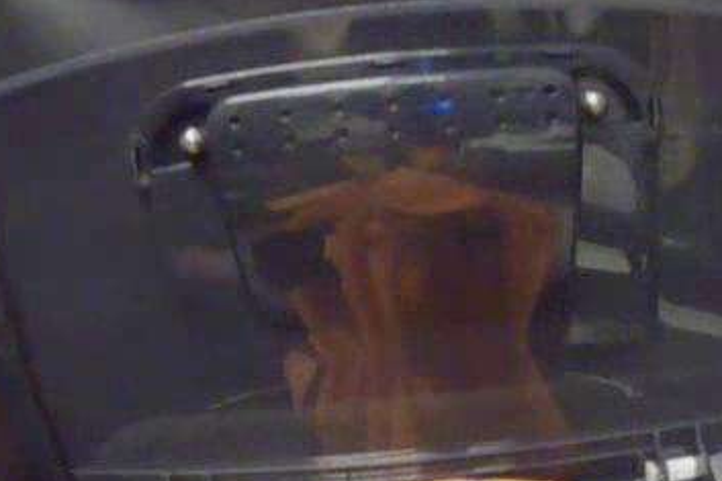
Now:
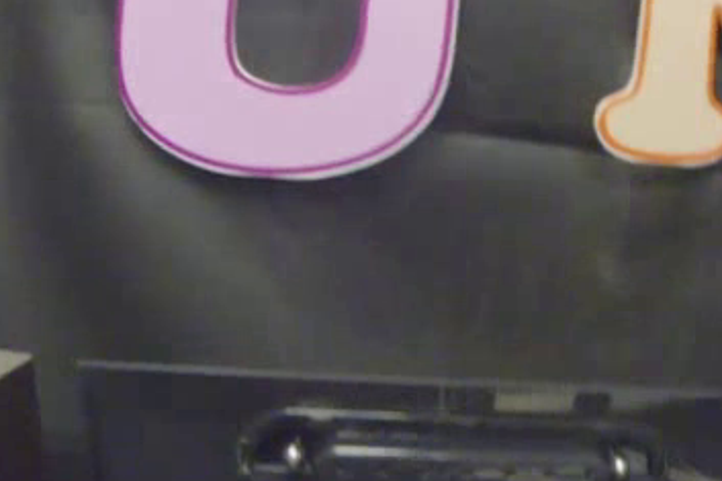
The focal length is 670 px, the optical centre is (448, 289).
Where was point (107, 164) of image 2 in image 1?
[34, 6]
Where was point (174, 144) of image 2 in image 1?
out of view
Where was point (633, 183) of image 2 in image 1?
out of view
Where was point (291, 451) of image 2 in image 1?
[188, 136]
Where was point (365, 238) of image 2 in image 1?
[301, 10]
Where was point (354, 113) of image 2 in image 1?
out of view
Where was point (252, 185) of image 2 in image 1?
out of view
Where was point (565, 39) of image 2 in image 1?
out of view
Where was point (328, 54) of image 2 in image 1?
out of view
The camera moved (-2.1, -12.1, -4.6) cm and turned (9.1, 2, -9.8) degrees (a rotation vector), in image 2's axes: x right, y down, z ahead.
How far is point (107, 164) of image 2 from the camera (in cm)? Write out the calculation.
Same point in image 1: (34, 6)
Lens distortion: too large to triangulate
Estimated depth ~ 47.1 cm
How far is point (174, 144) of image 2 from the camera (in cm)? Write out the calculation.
Same point in image 1: out of view, so can't triangulate
Estimated depth ~ 46.1 cm
